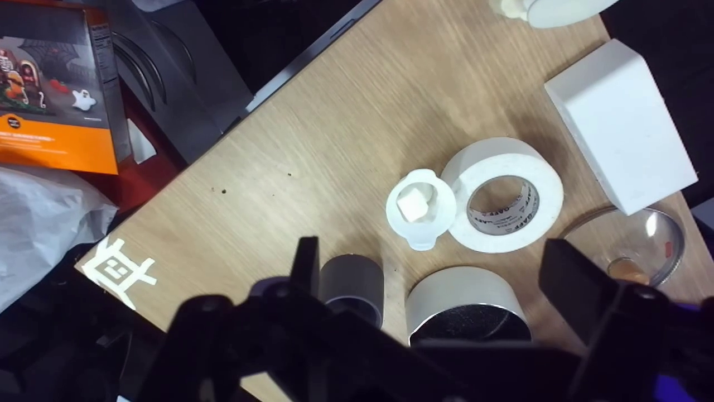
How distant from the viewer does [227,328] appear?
103mm

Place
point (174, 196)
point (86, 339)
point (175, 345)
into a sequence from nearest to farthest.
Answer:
point (175, 345) → point (174, 196) → point (86, 339)

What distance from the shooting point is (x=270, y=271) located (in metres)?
0.615

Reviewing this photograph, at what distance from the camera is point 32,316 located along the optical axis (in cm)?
137.0

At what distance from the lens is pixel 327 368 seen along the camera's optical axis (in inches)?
3.68

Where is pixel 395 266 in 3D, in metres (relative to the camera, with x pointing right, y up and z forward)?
(0.055, -0.092, 0.598)

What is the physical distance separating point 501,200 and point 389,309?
243mm

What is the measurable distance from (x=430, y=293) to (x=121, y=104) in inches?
24.01

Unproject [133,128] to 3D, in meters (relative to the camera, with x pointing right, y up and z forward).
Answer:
(-0.404, 0.135, 0.741)

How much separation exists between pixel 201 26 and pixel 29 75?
0.514m

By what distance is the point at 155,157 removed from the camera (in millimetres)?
771

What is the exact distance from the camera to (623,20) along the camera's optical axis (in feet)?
3.821

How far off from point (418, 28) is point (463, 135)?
0.135 meters

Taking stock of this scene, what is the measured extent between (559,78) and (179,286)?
59.1 cm

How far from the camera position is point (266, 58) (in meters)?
1.252

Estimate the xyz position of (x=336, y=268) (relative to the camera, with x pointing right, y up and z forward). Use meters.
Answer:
(-0.029, -0.092, 0.576)

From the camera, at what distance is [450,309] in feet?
1.897

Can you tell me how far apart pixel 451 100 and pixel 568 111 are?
122mm

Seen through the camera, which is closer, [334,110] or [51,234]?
[334,110]

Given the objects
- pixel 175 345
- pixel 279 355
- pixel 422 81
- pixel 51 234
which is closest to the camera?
pixel 175 345

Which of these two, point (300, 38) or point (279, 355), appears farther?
point (300, 38)

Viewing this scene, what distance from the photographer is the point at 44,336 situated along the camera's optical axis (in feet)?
4.525

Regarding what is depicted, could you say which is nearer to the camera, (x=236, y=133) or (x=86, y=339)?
(x=236, y=133)
